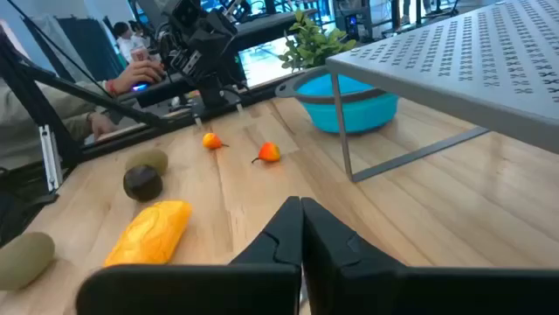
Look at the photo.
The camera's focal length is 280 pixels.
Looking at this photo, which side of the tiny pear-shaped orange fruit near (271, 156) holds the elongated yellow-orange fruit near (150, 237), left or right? left
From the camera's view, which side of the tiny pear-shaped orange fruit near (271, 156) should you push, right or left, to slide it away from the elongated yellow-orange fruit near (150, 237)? left
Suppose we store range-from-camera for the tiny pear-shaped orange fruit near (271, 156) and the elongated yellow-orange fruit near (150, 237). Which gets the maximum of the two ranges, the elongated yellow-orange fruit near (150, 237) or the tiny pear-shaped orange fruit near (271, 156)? the tiny pear-shaped orange fruit
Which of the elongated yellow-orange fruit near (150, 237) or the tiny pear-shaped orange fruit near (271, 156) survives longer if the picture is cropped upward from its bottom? the tiny pear-shaped orange fruit
